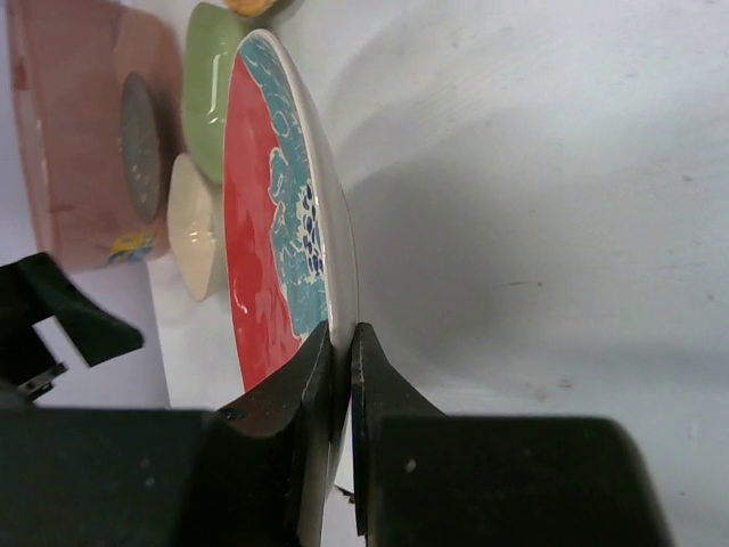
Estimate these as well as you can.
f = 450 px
Which is farther away in this picture, pixel x=504, y=188 or pixel x=107, y=489? Pixel x=504, y=188.
Estimate depth: pixel x=469, y=217. 23.6 cm.
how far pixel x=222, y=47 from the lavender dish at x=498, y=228 I'd need a view that shows the lavender dish, and this one doesn't.
Between the plate at x=268, y=228 and pixel x=655, y=89, what's closest to the camera? Pixel x=655, y=89.
